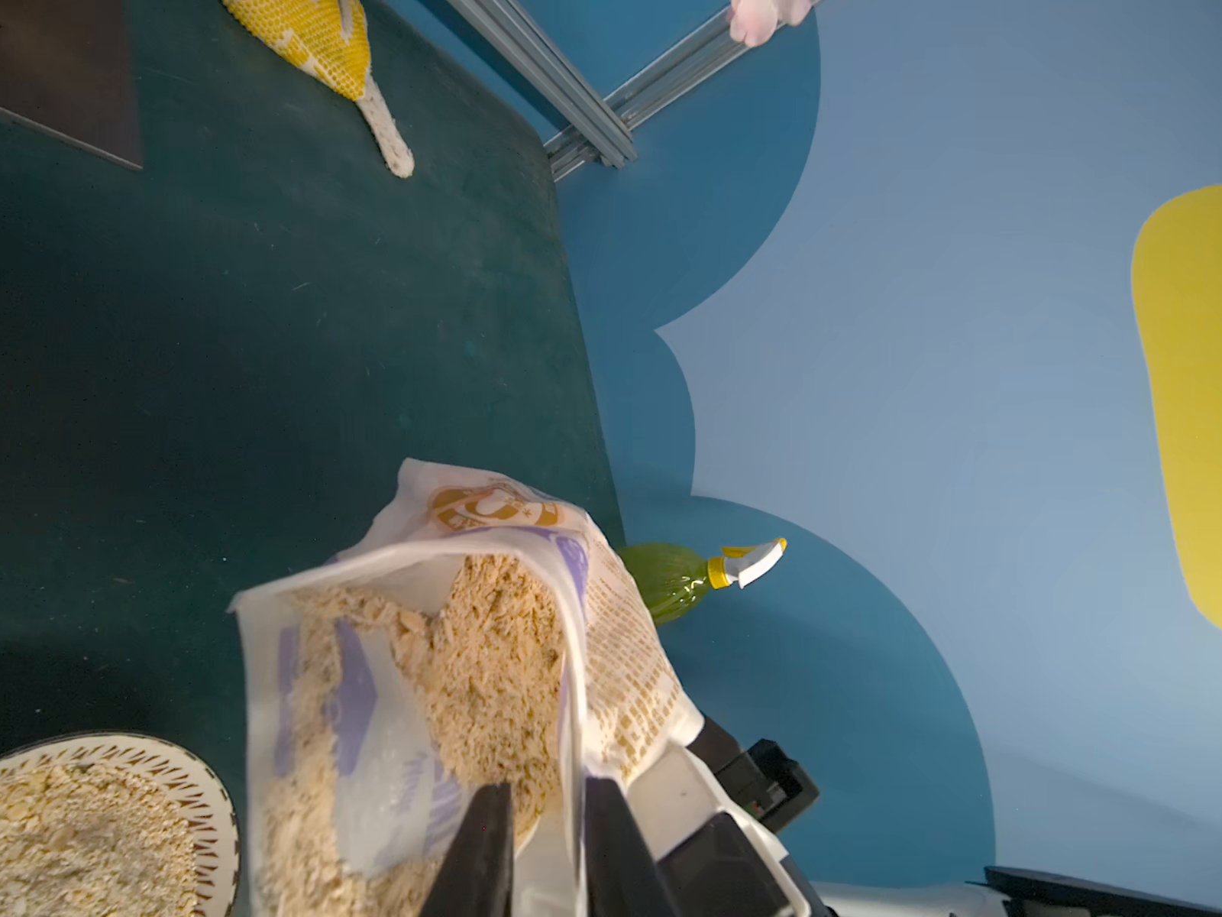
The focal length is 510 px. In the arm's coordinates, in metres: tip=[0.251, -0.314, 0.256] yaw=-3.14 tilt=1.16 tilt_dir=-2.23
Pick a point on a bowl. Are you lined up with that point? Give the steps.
Bowl: at (144, 750)
Going straight down, the gripper lands at: (156, 740)
Gap right in the picture ~ -0.002 m
Gap up in the picture ~ -0.003 m
Picture right, in the arm's axes = (cos(yaw), sin(yaw)) = (cos(-3.14), sin(-3.14)) = (-1.000, -0.002)
Picture up, in the arm's axes = (-sin(yaw), cos(yaw)) = (0.002, -1.000)
Move = gap right * picture right + gap up * picture up = -0.002 * (-1.000, -0.002) + (-0.003) * (0.002, -1.000) = (0.002, 0.003) m
Goal = tip + move = (0.251, -0.314) + (0.002, 0.003) = (0.253, -0.311) m
Length of the move = sqrt(0.002**2 + 0.003**2) = 0.004 m
Lined up (within 0.02 m)? 0.004 < 0.02, so yes
